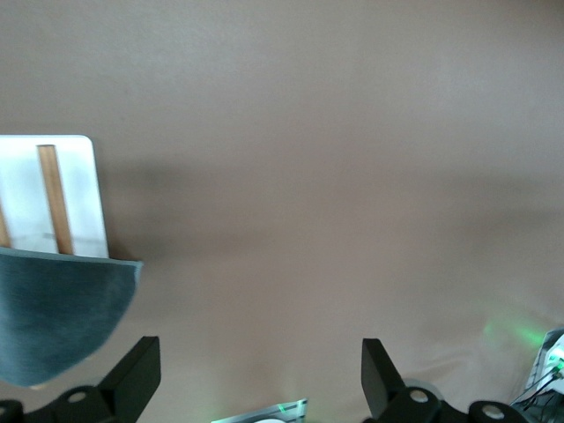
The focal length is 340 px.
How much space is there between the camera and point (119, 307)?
1.382 ft

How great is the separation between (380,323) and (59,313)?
0.583 m

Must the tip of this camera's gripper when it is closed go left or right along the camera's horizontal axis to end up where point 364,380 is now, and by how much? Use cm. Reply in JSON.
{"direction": "right", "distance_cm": 4.4}

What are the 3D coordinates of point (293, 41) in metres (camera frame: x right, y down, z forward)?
(0.013, -0.238, 0.465)

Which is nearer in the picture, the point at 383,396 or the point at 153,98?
the point at 383,396

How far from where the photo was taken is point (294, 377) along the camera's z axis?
0.664 m

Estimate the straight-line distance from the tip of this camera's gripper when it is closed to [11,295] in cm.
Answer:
27.2

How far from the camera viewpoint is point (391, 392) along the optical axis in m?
0.113

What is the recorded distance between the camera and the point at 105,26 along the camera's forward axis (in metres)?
0.379

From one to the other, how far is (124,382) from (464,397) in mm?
1107

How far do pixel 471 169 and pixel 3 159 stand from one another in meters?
0.752

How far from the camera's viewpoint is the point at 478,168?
0.687m

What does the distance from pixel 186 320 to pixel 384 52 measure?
1.698 ft

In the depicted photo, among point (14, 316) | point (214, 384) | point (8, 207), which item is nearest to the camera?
point (14, 316)

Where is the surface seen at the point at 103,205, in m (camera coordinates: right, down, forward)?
(-0.233, -0.012, 0.436)

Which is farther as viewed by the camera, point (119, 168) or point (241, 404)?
point (241, 404)

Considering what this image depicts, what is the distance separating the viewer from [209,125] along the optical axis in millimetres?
456

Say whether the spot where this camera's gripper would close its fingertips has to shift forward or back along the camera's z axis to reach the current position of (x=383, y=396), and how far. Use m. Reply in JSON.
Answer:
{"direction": "back", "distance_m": 0.049}

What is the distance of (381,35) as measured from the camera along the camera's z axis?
0.513 m

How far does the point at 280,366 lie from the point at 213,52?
1.771ft

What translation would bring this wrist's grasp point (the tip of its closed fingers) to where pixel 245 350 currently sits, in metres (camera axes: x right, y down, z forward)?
(-0.058, 0.174, 0.432)

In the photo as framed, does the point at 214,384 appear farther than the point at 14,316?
Yes

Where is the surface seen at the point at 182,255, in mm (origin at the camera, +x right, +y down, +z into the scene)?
(-148, 58, 497)

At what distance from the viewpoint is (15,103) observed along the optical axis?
36.9cm

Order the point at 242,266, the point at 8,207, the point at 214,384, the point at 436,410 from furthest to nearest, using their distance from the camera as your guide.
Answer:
the point at 214,384
the point at 242,266
the point at 8,207
the point at 436,410

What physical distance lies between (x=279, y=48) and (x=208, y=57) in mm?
99

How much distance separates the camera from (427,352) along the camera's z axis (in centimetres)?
81.5
